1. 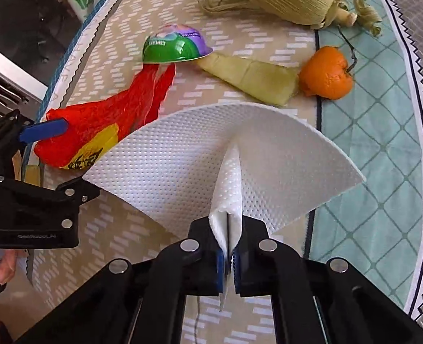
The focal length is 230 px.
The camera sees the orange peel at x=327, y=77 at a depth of one hundred twenty-one millimetres.
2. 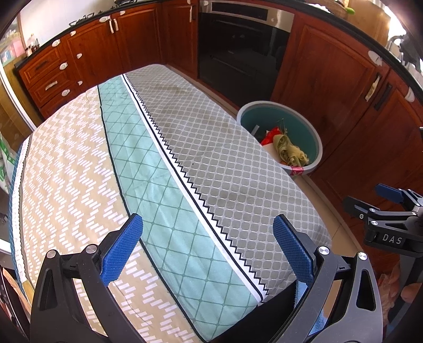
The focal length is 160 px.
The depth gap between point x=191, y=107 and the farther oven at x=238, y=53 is three hundred forty millimetres.
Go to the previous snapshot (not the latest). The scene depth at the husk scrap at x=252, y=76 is one hundred fifty-four millimetres.
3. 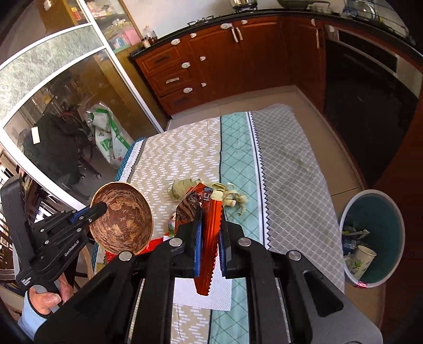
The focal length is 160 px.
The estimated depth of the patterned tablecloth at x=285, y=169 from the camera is three hundred eight millimetres.
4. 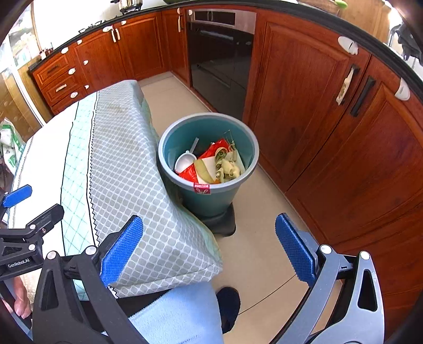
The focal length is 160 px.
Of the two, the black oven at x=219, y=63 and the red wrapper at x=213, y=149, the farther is the black oven.
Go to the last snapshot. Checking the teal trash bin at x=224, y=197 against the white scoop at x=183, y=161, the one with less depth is the teal trash bin.
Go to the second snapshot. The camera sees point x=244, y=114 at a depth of three hundred ninety-one millimetres.
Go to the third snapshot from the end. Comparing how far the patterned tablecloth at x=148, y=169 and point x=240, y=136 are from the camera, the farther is point x=240, y=136.
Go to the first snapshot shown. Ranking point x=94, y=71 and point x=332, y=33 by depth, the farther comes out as point x=94, y=71.
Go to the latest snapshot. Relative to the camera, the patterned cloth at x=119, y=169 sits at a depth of two hundred sixty-eight millimetres.
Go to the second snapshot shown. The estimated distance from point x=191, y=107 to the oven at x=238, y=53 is five hundred ninety-seven millimetres.
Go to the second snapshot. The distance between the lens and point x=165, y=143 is two hundred fifty-one millimetres.
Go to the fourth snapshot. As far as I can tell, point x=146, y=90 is one thousand three hundred twelve millimetres from the camera.
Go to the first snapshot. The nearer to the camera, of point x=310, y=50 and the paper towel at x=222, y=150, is the paper towel at x=222, y=150.
